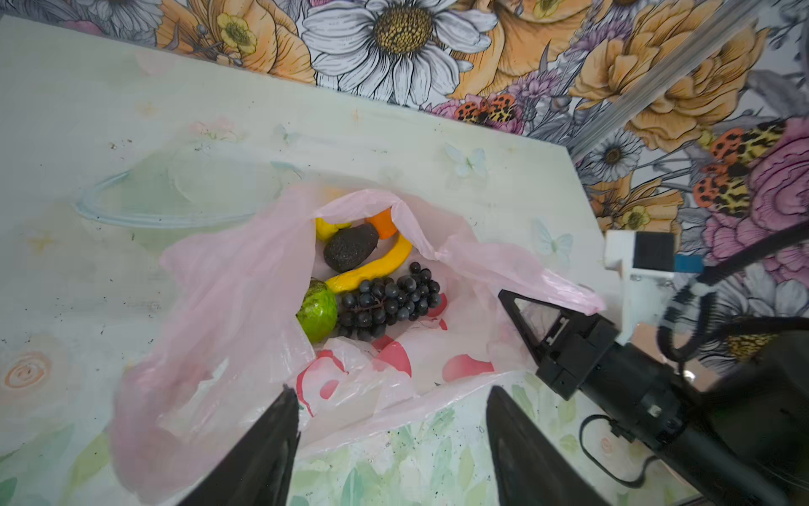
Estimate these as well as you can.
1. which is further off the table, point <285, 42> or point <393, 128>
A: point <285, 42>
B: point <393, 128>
A: point <285, 42>
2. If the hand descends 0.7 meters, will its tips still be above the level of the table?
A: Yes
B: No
B: No
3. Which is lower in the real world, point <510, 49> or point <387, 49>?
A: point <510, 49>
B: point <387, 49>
B: point <387, 49>
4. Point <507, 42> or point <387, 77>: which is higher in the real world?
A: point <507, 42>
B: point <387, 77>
A: point <507, 42>
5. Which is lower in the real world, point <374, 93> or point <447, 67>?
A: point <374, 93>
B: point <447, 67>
A: point <374, 93>
